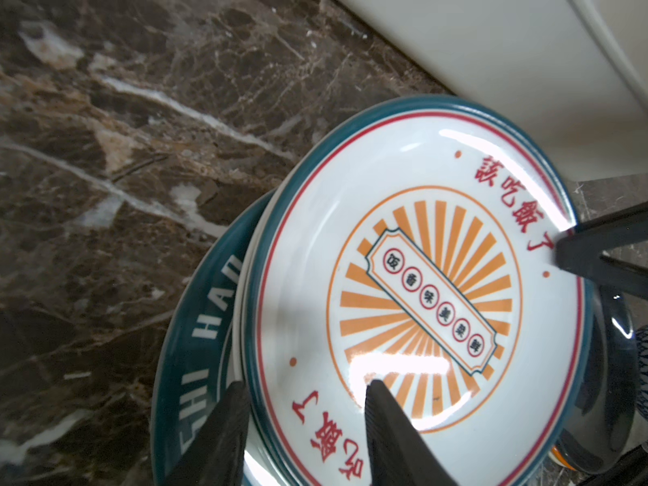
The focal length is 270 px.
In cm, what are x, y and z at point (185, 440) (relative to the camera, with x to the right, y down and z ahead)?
(-4.6, 6.1, 8.7)

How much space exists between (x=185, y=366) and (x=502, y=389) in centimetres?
15.6

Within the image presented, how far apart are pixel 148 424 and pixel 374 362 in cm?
9.3

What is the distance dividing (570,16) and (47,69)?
0.711 feet

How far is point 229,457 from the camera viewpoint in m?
0.07

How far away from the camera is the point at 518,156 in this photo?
141mm

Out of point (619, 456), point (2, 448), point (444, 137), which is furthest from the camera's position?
point (619, 456)

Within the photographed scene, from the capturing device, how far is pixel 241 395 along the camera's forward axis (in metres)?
0.09

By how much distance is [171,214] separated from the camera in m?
0.11

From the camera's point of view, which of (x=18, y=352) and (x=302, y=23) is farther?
(x=302, y=23)

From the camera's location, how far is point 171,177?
0.11 m

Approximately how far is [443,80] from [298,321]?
17.6 cm

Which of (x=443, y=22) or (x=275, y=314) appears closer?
(x=275, y=314)

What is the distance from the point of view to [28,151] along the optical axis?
8.4 cm

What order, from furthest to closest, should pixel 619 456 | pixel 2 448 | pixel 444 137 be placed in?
pixel 619 456, pixel 444 137, pixel 2 448

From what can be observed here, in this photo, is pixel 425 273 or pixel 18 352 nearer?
pixel 18 352

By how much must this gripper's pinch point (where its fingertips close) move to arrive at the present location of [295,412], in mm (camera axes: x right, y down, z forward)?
(-4, 9, 9)

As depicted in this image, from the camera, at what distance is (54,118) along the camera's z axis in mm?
88

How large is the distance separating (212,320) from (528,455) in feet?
0.56

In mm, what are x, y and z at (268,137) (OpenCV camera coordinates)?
(-27, -47, 130)

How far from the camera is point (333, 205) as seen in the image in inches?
4.31

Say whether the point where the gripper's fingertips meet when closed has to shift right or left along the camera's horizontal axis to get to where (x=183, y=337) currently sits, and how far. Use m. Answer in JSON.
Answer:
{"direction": "left", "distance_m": 0.040}

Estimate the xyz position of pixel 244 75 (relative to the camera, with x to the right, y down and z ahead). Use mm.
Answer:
(-37, -73, 125)

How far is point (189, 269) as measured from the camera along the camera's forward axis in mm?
108

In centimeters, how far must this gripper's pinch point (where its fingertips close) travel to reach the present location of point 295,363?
1.4

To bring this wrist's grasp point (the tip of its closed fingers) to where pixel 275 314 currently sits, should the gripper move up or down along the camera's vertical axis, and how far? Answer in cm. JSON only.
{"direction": "up", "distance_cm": 2.6}

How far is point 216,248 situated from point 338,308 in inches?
2.14
